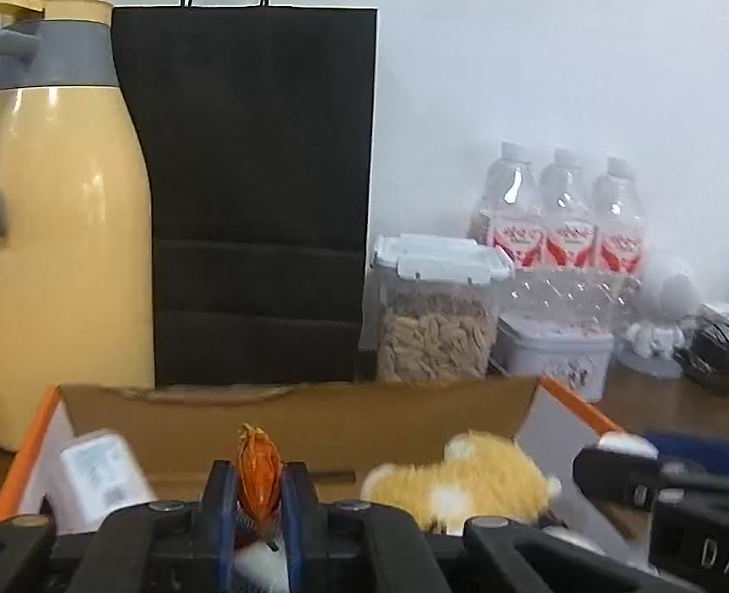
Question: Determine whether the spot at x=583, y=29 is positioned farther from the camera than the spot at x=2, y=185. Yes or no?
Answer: yes

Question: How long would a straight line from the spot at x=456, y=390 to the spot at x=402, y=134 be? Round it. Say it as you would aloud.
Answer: thirty-one centimetres

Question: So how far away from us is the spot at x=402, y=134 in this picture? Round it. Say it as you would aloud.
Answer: sixty-two centimetres

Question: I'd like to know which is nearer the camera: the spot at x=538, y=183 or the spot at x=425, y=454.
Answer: the spot at x=425, y=454

